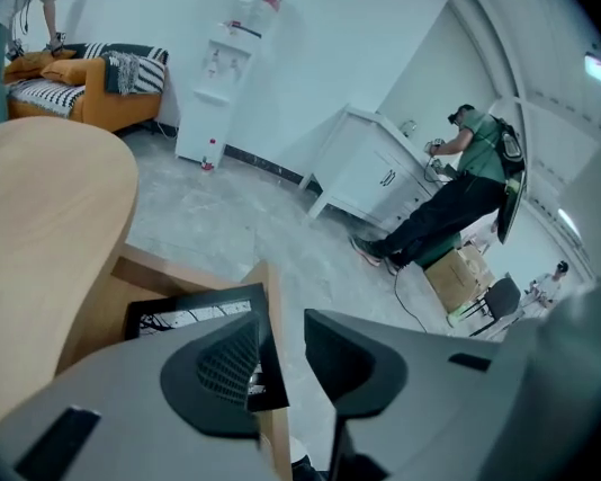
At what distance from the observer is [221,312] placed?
0.460 feet

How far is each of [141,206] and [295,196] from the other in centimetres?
103.4

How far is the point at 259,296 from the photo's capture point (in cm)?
15.4

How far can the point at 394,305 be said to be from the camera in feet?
3.428

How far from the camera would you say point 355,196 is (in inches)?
45.68

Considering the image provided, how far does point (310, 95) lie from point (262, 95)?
343mm

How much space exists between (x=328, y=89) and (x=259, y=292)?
1.440 m

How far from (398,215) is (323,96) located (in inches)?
44.69

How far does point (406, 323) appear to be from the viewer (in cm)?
98.6

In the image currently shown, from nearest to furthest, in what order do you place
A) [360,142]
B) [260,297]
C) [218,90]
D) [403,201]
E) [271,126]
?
[260,297] < [218,90] < [360,142] < [271,126] < [403,201]

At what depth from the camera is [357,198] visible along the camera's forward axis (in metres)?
1.176

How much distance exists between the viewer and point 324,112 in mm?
1106

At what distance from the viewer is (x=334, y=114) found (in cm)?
113.0

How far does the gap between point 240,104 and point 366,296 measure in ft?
5.004

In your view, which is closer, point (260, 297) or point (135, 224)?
point (260, 297)

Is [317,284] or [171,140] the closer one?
[317,284]

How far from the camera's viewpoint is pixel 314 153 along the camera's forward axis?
1342mm

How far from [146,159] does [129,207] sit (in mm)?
1050

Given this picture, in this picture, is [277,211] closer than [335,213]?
Yes

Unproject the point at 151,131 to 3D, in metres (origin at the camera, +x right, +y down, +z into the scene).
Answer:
(-1.138, -0.850, 0.874)

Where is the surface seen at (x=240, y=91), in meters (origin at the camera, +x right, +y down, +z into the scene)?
(-0.318, -0.835, 0.719)

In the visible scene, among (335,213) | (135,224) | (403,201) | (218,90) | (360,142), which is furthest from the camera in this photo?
(335,213)

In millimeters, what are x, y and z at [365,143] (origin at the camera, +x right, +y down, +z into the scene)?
(393, -565, 897)
